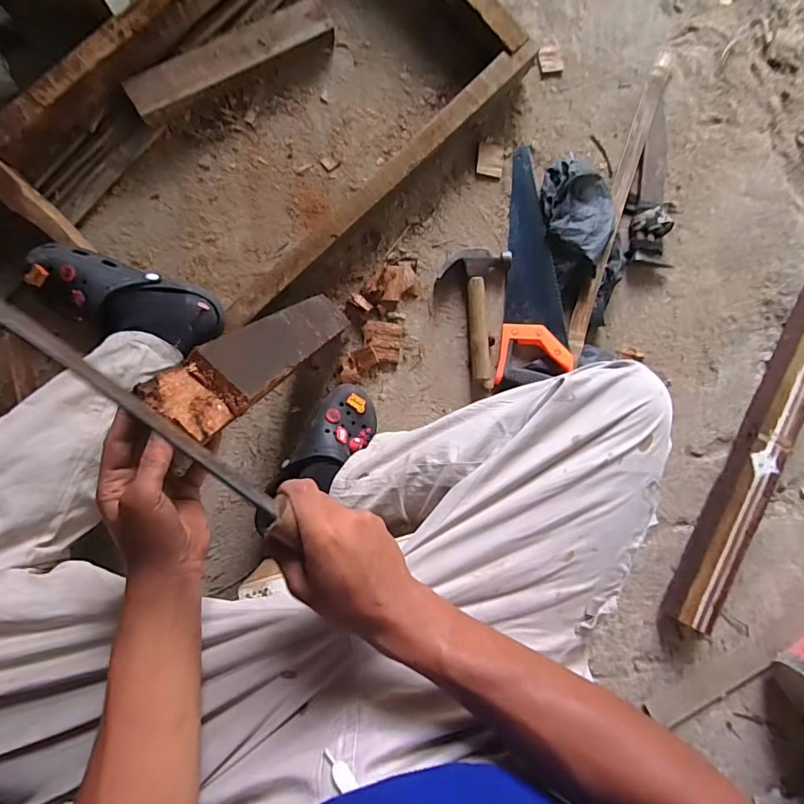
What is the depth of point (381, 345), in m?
0.74
